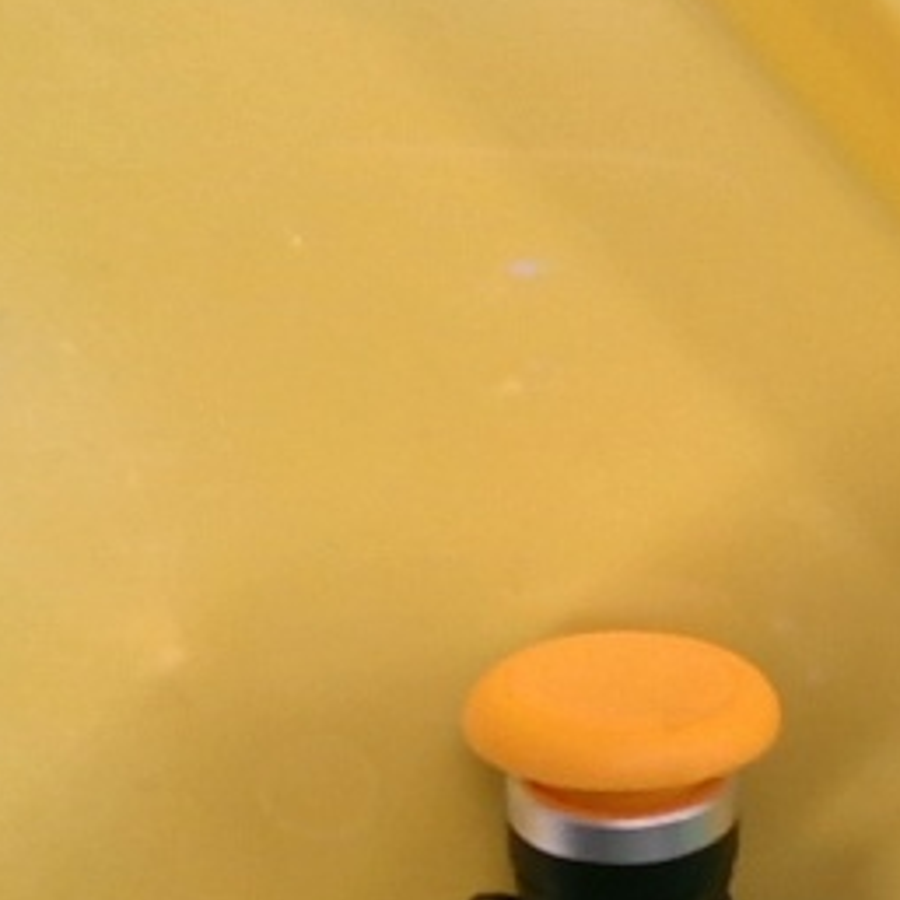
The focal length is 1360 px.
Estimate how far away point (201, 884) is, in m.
0.191
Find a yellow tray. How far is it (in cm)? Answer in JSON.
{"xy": [215, 246], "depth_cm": 16.8}
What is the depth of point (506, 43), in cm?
16.5
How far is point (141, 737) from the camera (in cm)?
18.4
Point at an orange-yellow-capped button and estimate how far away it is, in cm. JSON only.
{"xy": [590, 716], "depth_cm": 16.0}
